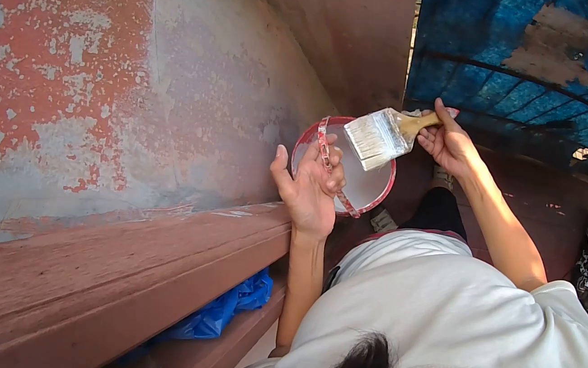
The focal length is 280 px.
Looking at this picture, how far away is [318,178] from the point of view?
0.36m

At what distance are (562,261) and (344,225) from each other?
134.1 centimetres

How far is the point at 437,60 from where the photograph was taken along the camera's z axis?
1.683 ft

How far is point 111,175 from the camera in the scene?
0.22 metres

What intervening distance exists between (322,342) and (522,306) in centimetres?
17.7

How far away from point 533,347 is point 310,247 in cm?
27.3

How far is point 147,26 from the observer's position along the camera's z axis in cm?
21.1

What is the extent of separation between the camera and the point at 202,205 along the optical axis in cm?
36.8

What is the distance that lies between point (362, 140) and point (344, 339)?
269mm

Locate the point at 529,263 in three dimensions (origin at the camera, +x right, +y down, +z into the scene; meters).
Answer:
(0.327, 0.105, 0.272)

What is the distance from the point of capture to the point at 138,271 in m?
0.13

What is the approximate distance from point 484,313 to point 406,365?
7.6 centimetres

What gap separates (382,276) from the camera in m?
0.26

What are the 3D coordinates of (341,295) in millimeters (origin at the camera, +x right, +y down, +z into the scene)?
(47, 112, 262)

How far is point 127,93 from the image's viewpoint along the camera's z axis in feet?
0.71

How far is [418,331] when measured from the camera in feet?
0.58

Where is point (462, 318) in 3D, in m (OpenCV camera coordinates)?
(0.128, 0.102, 0.166)

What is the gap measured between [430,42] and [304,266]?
1.522 feet
